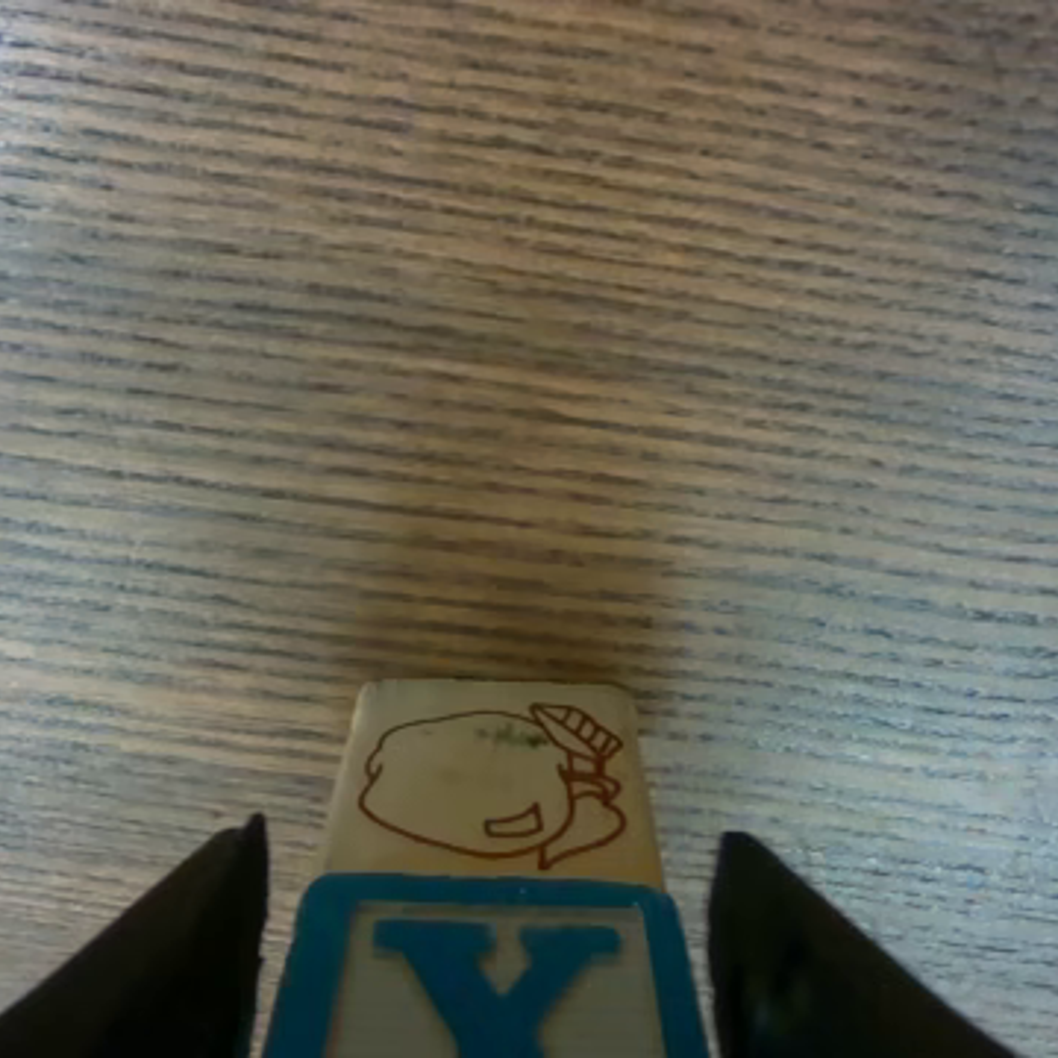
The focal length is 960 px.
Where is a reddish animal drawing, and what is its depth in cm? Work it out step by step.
Location: (492, 789)
Edges: (362, 793), (617, 783)
Apparent size = sqrt((617 - 362)**2 + (793 - 783)**2) = 255 px
Actual size ~ 2.3 cm
Depth = focal length * actual size / apparent size = 960 * 2.3 / 255 = 8.7 cm
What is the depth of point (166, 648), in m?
0.105
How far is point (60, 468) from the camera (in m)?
0.096
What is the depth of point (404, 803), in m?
0.084
